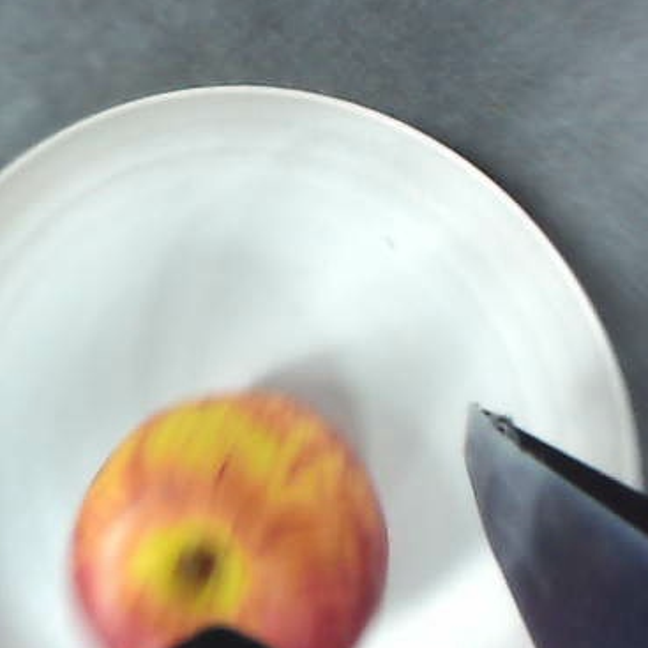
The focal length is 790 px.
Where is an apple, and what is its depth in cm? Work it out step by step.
Location: (233, 516)
Edge pixels: (75, 534), (387, 545)
Span in pixels = sqrt((387 - 75)^2 + (545 - 534)^2) = 312 px
True span: about 6.6 cm
Distance = focal length * true span / span in pixels = 790 * 6.6 / 312 = 16.7 cm
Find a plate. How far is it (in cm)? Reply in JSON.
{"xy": [205, 239], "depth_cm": 23.2}
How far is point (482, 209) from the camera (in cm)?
20.3
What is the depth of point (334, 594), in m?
0.157
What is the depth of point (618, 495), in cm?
10.4
